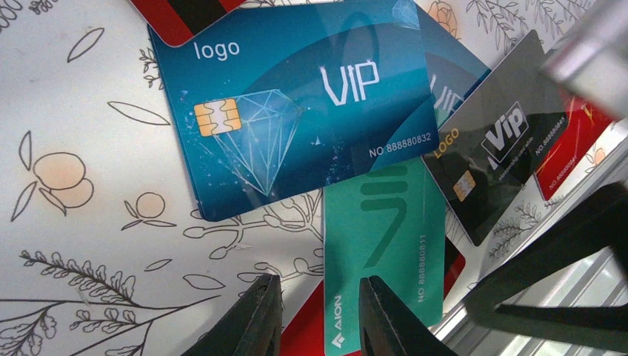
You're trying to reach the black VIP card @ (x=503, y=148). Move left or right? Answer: right
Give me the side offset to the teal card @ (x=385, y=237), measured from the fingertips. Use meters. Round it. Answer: 0.02m right
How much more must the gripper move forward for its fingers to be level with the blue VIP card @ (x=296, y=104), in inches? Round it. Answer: 1in
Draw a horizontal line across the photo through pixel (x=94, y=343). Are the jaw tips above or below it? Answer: above
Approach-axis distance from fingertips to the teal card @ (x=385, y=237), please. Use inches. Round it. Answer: 1in
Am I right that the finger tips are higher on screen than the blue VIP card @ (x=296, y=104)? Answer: no
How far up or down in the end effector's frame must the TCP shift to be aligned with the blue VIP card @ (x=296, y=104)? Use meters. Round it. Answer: 0.05m up
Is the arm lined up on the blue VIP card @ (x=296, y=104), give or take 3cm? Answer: no
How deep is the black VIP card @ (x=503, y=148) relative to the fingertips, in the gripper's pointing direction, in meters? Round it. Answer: 0.06m
